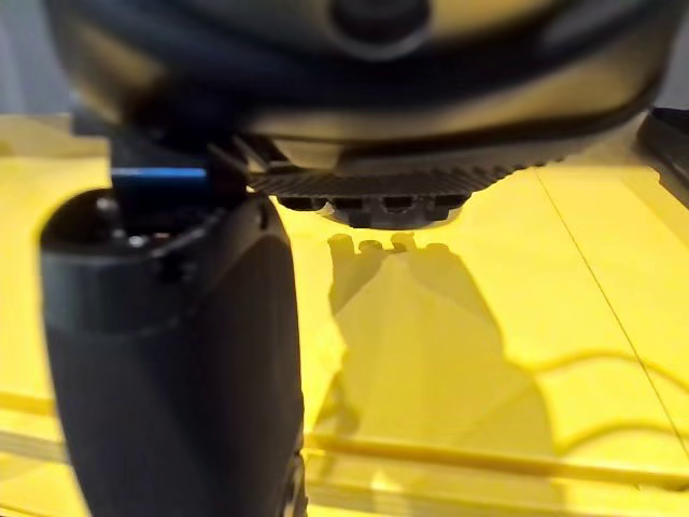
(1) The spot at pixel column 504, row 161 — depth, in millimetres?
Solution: Measured from the camera, the spot at pixel column 504, row 161 is 60 millimetres away.
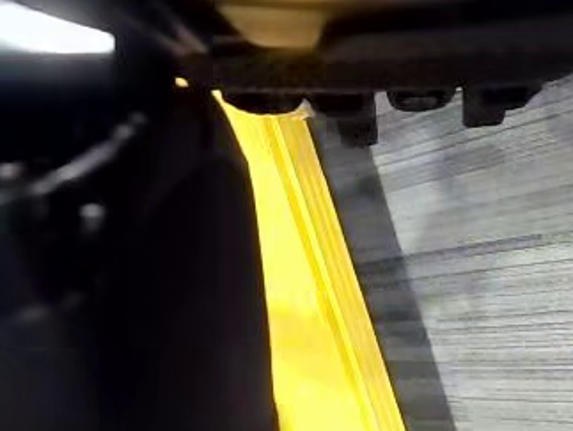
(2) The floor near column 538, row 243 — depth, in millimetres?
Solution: Measured from the camera, the floor near column 538, row 243 is 678 millimetres away.
